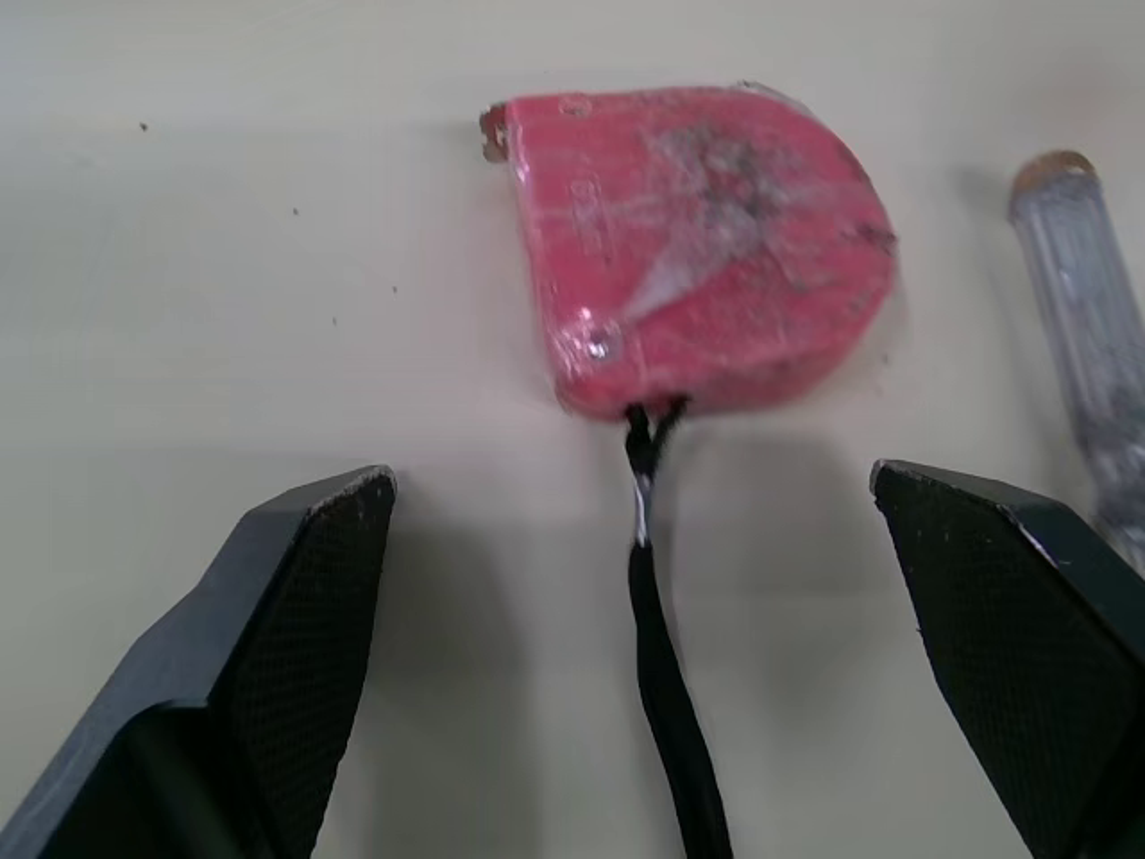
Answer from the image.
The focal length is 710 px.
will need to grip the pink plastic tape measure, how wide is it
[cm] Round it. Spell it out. six centimetres
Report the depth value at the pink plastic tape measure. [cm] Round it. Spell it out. ten centimetres
